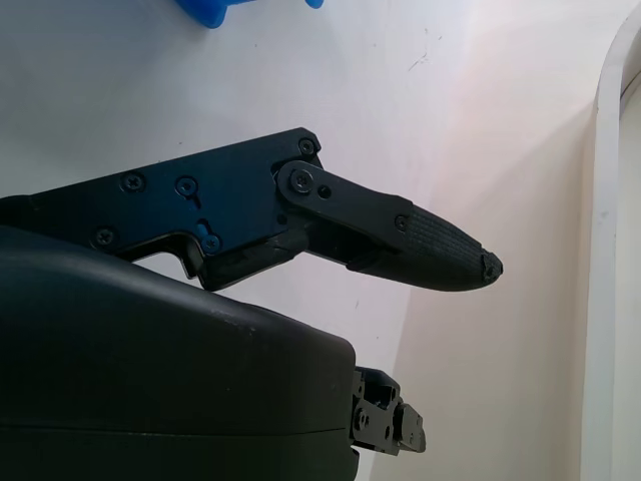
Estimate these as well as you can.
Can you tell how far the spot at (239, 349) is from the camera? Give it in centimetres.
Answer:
~6.6 centimeters
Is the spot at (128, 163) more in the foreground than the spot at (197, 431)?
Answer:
no
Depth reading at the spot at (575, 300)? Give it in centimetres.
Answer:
~78.7 centimeters
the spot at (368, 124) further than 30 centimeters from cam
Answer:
yes
